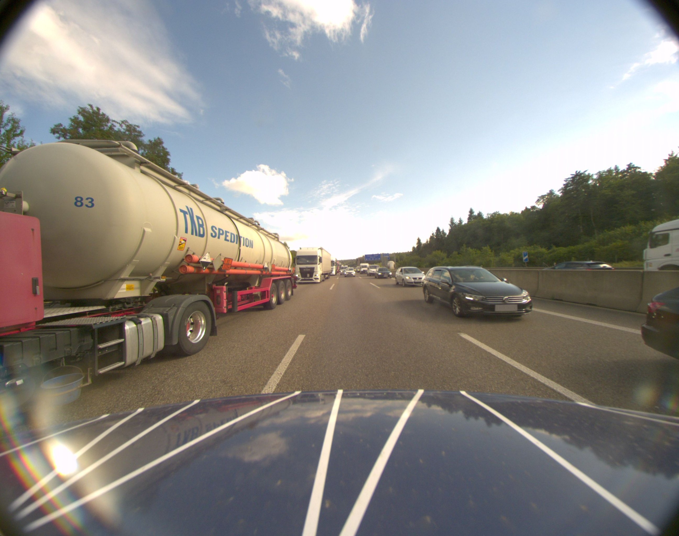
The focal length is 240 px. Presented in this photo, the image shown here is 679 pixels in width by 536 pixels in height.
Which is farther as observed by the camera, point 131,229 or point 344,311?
point 344,311

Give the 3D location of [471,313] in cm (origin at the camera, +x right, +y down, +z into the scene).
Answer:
(346, 114, 633)

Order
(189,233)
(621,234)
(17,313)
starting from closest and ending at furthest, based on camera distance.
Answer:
1. (17,313)
2. (189,233)
3. (621,234)

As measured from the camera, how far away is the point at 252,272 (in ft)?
24.3

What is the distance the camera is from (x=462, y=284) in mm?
9273

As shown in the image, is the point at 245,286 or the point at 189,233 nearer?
the point at 189,233

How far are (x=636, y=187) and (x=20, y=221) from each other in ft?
346

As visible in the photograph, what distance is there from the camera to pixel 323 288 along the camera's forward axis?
63.5ft

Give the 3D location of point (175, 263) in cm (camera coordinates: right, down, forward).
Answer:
(-309, -13, 444)

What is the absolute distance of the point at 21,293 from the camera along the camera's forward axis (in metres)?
2.35

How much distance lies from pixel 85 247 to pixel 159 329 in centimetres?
146

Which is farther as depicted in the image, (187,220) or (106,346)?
(187,220)

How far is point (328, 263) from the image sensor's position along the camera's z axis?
33809mm

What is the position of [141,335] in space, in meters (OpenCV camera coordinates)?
(-2.82, 0.91, 3.37)

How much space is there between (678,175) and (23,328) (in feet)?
292

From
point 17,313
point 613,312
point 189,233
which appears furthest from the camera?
point 613,312

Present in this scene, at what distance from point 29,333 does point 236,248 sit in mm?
4471

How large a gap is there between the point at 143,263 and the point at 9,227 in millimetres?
1315

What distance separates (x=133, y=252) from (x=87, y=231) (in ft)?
1.75

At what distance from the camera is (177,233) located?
4319 mm

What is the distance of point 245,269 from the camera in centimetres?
684

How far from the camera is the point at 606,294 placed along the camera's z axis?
7.57m

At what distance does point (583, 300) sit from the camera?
8263mm
